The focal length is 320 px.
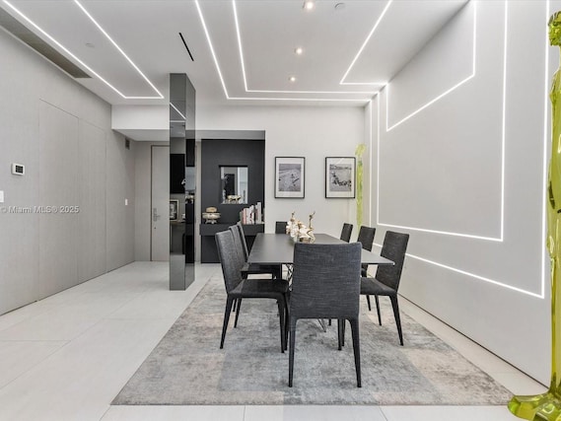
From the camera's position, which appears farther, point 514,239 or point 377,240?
point 377,240

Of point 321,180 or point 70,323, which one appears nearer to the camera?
point 70,323

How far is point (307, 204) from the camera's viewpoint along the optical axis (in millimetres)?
6201

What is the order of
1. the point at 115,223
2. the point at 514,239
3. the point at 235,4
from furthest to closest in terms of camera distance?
the point at 115,223 > the point at 235,4 > the point at 514,239

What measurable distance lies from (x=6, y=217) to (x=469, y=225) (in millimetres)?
4834

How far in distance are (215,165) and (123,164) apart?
1893 millimetres

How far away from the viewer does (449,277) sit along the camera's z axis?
326 centimetres

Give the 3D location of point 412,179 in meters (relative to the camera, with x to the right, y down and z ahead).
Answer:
(1.68, -0.39, 4.15)

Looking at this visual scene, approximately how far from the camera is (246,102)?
5.86m

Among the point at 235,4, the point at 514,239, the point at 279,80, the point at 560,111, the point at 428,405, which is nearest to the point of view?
the point at 560,111

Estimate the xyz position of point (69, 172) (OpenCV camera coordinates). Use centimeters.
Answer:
(-318, -58, 469)

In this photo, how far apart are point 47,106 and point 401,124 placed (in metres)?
4.83

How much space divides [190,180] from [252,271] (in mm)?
1935

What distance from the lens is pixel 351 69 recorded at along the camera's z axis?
4492 millimetres

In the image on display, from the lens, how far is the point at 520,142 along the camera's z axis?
2.42 metres

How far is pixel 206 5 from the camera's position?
303cm

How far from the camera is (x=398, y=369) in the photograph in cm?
237

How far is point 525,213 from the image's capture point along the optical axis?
7.74ft

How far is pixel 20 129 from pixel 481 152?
4.96m

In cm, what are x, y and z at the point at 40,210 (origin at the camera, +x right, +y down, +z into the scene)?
(-315, 0, 408)

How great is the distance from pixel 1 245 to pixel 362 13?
14.8 ft

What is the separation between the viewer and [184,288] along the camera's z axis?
182 inches
